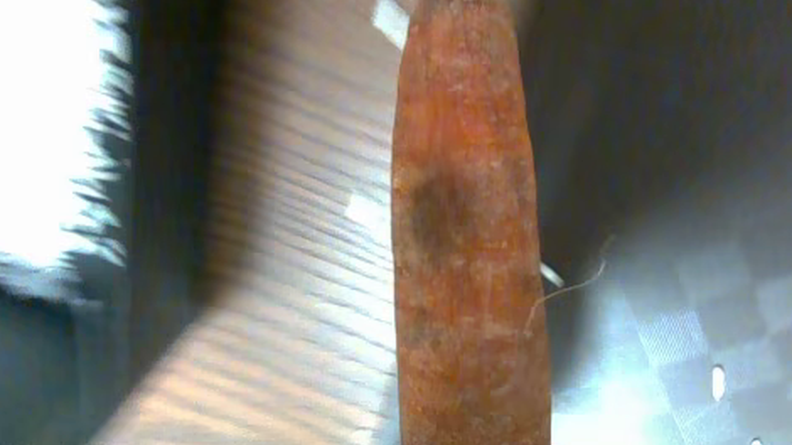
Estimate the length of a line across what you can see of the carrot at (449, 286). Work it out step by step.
Real span ≈ 2.0 cm
Edge pixels: (394, 289), (539, 283)
Span in pixels = √((539 - 394)² + (289 - 283)²) = 145 px
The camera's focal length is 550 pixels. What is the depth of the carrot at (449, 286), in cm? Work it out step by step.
Depth = focal length × real span / span in pixels = 550 × 2.0 / 145 = 7.6 cm
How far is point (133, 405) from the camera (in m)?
0.162
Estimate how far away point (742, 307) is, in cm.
11.1
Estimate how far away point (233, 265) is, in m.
0.134
